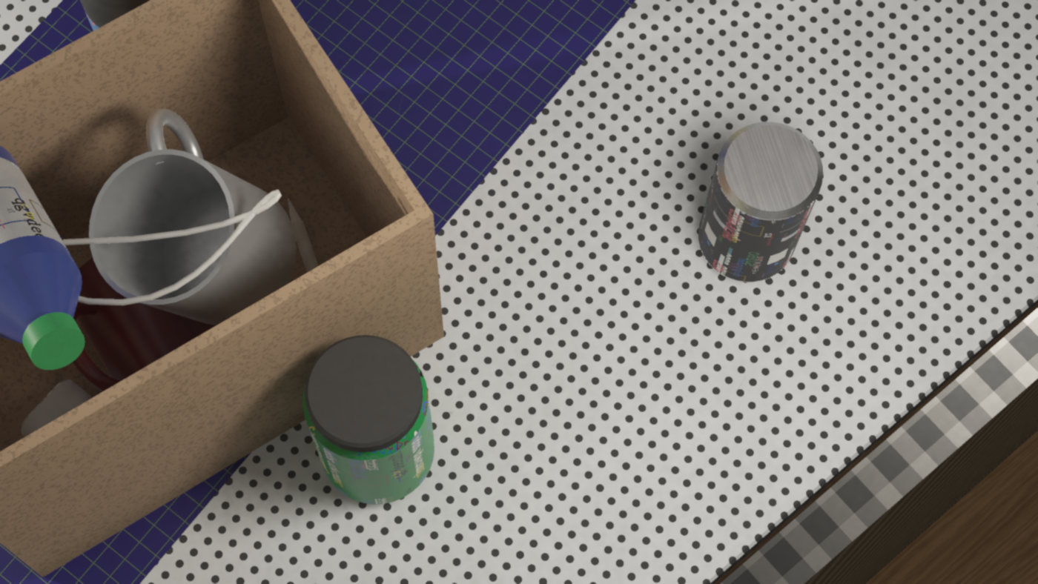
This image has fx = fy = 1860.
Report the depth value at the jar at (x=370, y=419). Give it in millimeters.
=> 1073 mm
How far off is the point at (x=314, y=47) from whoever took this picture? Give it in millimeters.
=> 1063 mm
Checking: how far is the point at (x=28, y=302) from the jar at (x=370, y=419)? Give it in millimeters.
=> 204 mm
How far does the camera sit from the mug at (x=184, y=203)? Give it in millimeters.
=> 1161 mm
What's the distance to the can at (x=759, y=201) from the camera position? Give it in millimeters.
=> 1141 mm
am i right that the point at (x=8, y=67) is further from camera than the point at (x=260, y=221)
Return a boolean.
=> True
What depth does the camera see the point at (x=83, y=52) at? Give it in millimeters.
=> 1064 mm
